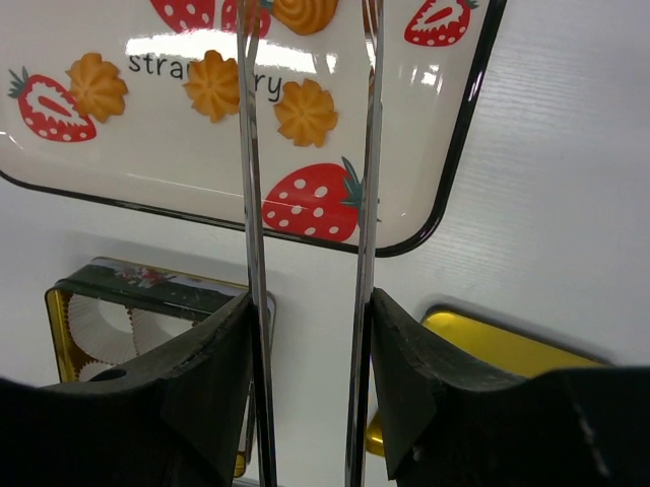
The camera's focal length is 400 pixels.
1. Is point (275, 431) nearer the camera than point (602, 160), or is it the reverse? Answer in a sentence.
Measured from the camera, the closer of point (275, 431) and point (602, 160) is point (602, 160).
2. Tell me how far into the scene point (303, 438) sits, measured from the camera. Answer in a sentence.
Point (303, 438) has a depth from the camera of 0.407 m.
3. Of the two, point (497, 431) and point (223, 163), which one is farther back? Answer in a sentence.
Of point (497, 431) and point (223, 163), the one with the larger depth is point (223, 163).
4. So how far away from us is point (474, 200) in this picture? Answer in a sentence.
The camera is separated from point (474, 200) by 0.284 m.
5. How far off is point (275, 431) from point (497, 431)? Answer in a sentence.
The real-world distance between point (497, 431) and point (275, 431) is approximately 0.405 m.
6. Estimate the camera's range to point (323, 333). Answer in a sentence.
Point (323, 333) appears at a camera distance of 0.349 m.
7. Find the distance between point (602, 160) and point (323, 333). Tell me briefly.
Straight-line distance, point (602, 160) to point (323, 333): 0.243 m.
